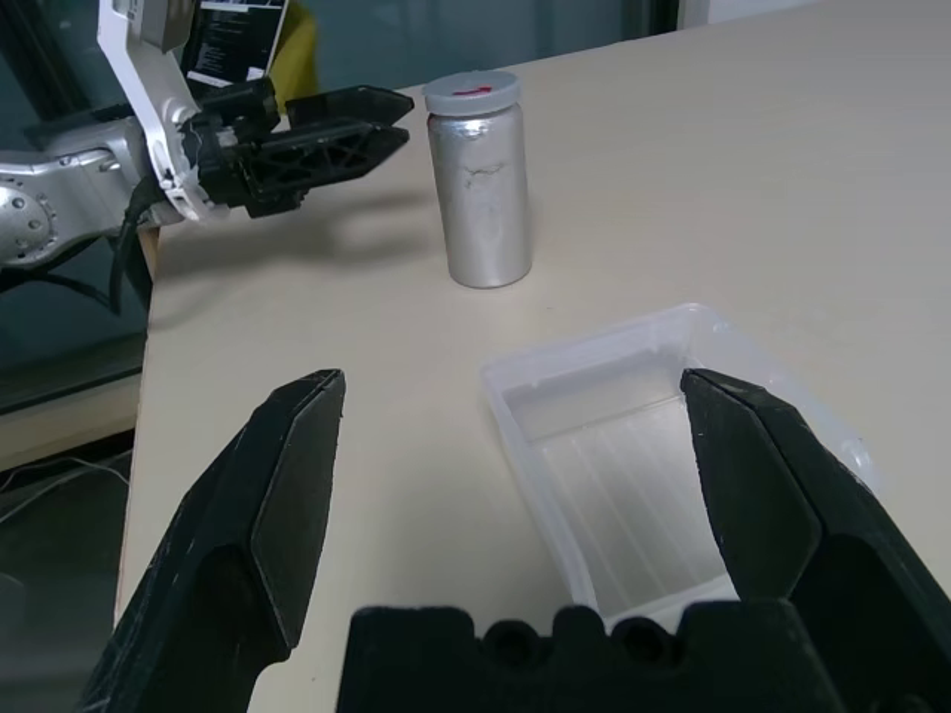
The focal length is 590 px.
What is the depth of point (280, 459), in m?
0.088
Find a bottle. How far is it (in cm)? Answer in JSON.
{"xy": [482, 184], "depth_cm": 31.5}
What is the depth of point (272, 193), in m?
0.318
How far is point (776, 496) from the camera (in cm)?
8.7
